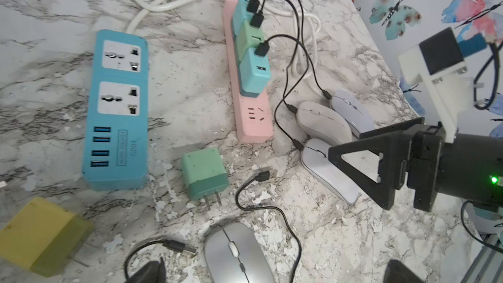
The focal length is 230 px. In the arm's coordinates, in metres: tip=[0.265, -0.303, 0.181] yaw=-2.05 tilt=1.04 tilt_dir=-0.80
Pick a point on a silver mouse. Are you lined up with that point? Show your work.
Silver mouse: pixel (245, 281)
Going straight down, the gripper lands at: (191, 269)
Error right in the picture ≈ 0.049 m
Error up in the picture ≈ -0.010 m
Picture right, in the arm's axes = (cos(yaw), sin(yaw)) = (cos(-2.05), sin(-2.05)) = (-0.461, -0.887)
Picture up, in the arm's axes = (-sin(yaw), cos(yaw)) = (0.887, -0.461)
Move = error right · picture right + error up · picture up = 0.049 · (-0.461, -0.887) + (-0.010) · (0.887, -0.461) = (-0.031, -0.039) m
Goal = tip + move = (0.265, -0.303) + (-0.031, -0.039) = (0.234, -0.342) m
Length of the move = √((-0.031)² + (-0.039)²) = 0.050 m
Lined up (within 0.02 m)? 0.050 ≥ 0.02, so no
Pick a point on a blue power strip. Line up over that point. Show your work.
Blue power strip: pixel (116, 111)
Going straight down, the gripper lands at: (191, 269)
Error right in the picture ≈ -0.097 m
Error up in the picture ≈ 0.126 m
Picture right, in the arm's axes = (cos(yaw), sin(yaw)) = (cos(-2.05), sin(-2.05)) = (-0.461, -0.887)
Picture up, in the arm's axes = (-sin(yaw), cos(yaw)) = (0.887, -0.461)
Move = error right · picture right + error up · picture up = -0.097 · (-0.461, -0.887) + 0.126 · (0.887, -0.461) = (0.156, 0.028) m
Goal = tip + move = (0.265, -0.303) + (0.156, 0.028) = (0.421, -0.275) m
Length of the move = √(0.156² + 0.028²) = 0.158 m
Lined up before moving (within 0.02 m)? 0.158 ≥ 0.02, so no
